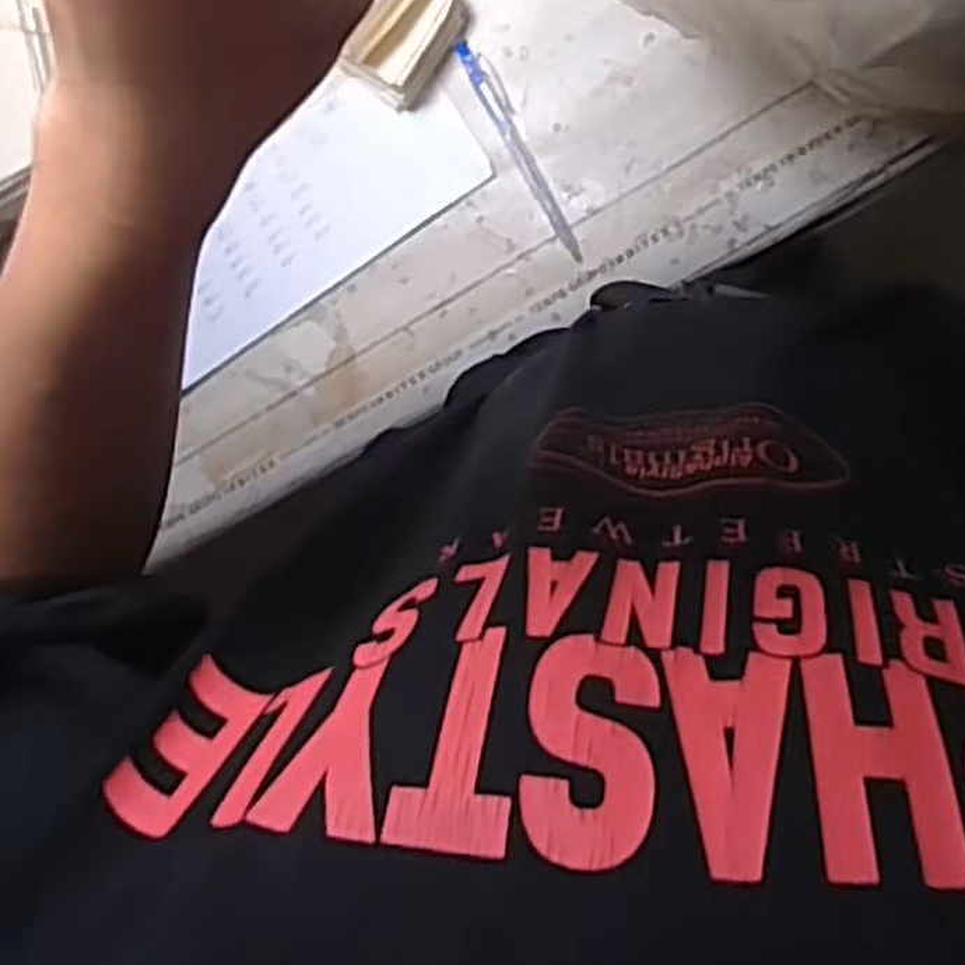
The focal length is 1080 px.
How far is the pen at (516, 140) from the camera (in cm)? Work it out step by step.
Opposite edges: (459, 41), (583, 260)
True size across the view ≈ 14.8 cm
Size in the image = √((583 − 459)² + (260 − 41)²) = 252 px
Distance = focal length × true size ÷ size in the image = 1080 × 14.8 ÷ 252 = 63.4 cm
